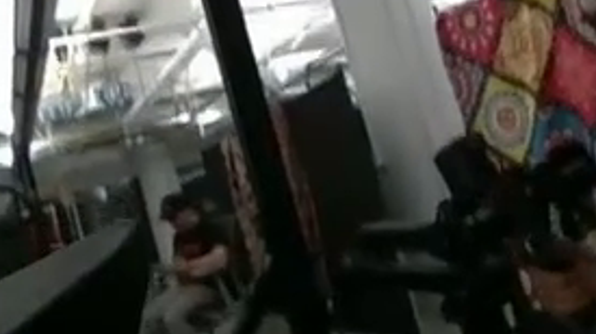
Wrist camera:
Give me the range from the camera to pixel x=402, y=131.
3.6 m

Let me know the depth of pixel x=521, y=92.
2.8 m

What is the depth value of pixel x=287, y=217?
0.8 m

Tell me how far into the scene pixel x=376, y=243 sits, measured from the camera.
1.1 m

